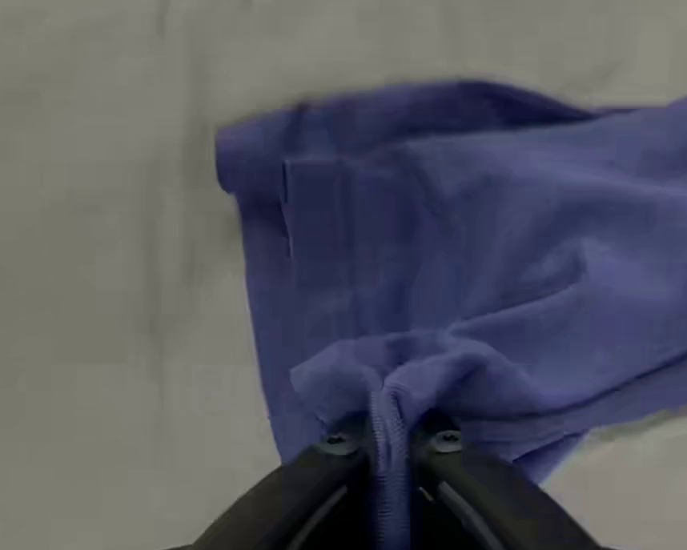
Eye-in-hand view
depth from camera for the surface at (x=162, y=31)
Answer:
Around 17.7 centimeters.
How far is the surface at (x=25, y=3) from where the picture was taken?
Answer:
Depth: 19.2 centimeters.
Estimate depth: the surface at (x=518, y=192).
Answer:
The surface at (x=518, y=192) sits about 13.8 centimeters away.
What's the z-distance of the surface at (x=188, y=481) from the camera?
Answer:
Depth: 12.9 centimeters.
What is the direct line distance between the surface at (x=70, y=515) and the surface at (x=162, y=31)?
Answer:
They're about 19.7 centimeters apart.
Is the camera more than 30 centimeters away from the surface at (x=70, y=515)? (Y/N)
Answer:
N
